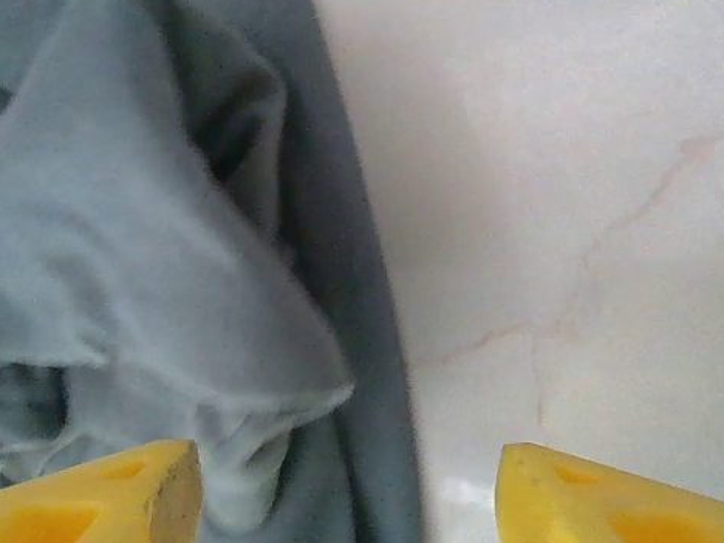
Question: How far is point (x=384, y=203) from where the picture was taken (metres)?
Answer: Looks like 0.154 metres.

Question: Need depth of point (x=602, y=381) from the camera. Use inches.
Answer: It's roughly 5.0 inches from the lens.

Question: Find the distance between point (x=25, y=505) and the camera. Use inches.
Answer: It's 2.8 inches away.

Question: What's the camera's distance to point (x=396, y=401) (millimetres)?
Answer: Maybe 156 millimetres.

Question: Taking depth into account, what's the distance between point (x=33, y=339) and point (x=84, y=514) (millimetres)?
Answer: Looks like 126 millimetres.

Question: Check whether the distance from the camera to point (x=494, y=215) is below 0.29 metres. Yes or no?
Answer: yes

